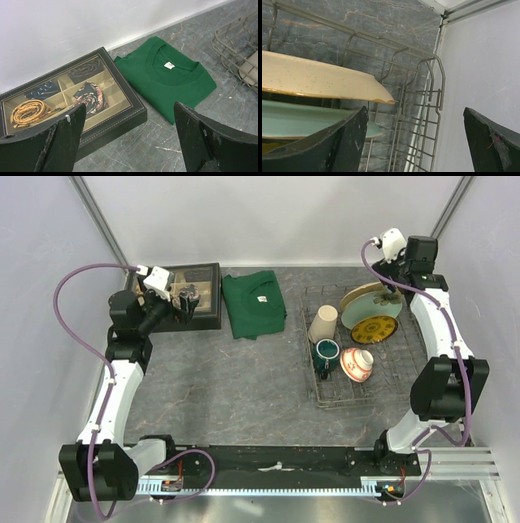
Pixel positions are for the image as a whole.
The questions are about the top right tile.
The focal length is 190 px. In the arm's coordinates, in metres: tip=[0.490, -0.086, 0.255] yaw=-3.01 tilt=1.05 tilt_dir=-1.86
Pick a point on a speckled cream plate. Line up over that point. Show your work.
Speckled cream plate: at (314, 84)
Where the gripper would land: (338, 104)
Offset right in the image ≈ -0.064 m
Offset up in the image ≈ 0.023 m
Image right, in the arm's axes = (cos(yaw), sin(yaw)) = (cos(-3.01), sin(-3.01)) = (-0.991, -0.131)
Image up, in the arm's axes = (-sin(yaw), cos(yaw)) = (0.131, -0.991)
Move = offset right × image right + offset up × image up = -0.064 × (-0.991, -0.131) + 0.023 × (0.131, -0.991) = (0.066, -0.014) m
Goal = tip + move = (0.490, -0.086) + (0.066, -0.014) = (0.556, -0.100) m
Length of the move = √(0.066² + (-0.014)²) = 0.067 m
Already lined up (within 0.02 m)? 0.067 ≥ 0.02, so no
